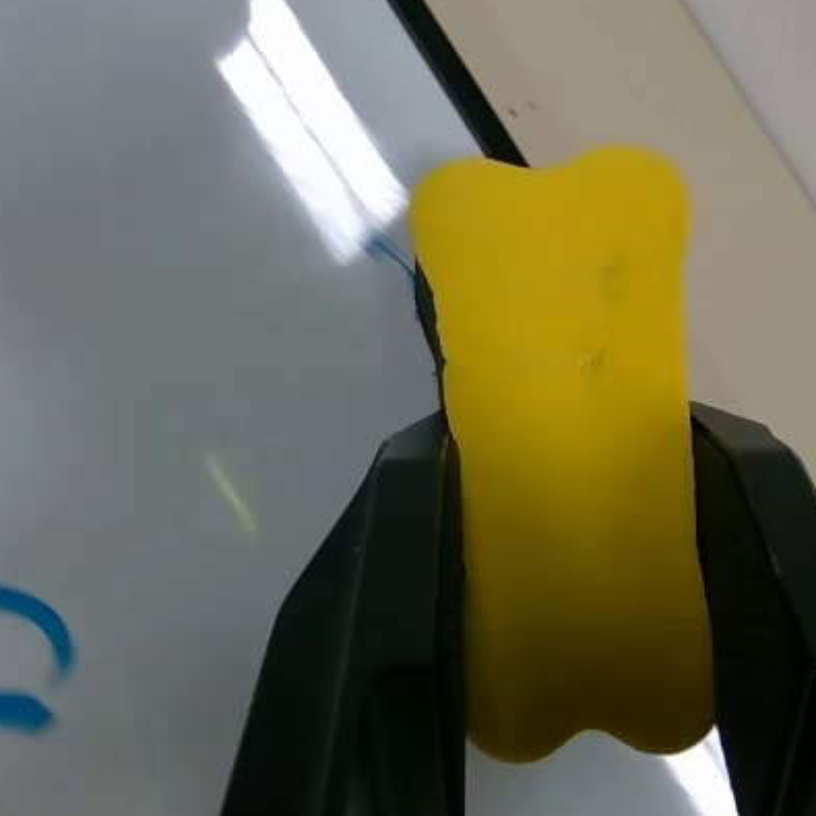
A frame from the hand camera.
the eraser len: 0.06m
